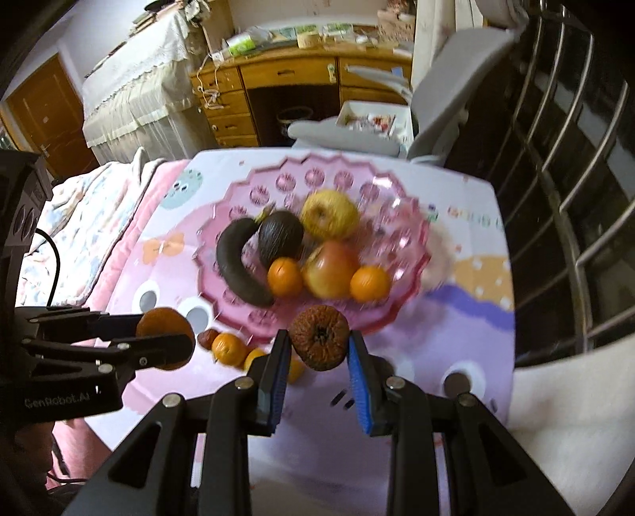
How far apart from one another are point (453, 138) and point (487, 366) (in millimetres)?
552

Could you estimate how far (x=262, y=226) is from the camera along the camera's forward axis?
0.300 meters

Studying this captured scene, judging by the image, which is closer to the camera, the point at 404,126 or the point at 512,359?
the point at 512,359

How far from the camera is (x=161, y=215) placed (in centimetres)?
41.1

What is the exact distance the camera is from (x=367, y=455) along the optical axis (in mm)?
212

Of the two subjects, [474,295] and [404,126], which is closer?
[474,295]

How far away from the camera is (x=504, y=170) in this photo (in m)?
0.500

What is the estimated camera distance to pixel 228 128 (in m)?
1.205

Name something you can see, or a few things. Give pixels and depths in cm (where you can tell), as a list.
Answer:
- wooden desk (302,79): 85.9 cm
- grey chair (428,106)
- brown wrinkled fruit (320,337): 11.1 cm
- plate (254,191): 33.1 cm

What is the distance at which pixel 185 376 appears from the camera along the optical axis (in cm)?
26.9

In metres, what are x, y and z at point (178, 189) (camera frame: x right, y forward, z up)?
(-0.303, 0.441, 0.182)

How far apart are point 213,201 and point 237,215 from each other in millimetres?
129

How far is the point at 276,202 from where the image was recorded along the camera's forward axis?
0.346 meters

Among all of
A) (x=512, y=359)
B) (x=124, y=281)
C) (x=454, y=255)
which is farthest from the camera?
(x=124, y=281)

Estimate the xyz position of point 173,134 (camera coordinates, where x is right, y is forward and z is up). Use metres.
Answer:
(-0.931, 1.167, 0.893)

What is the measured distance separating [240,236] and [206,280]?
6.9 cm

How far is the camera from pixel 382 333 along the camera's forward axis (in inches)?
10.85

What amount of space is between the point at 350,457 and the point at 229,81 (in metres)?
1.465
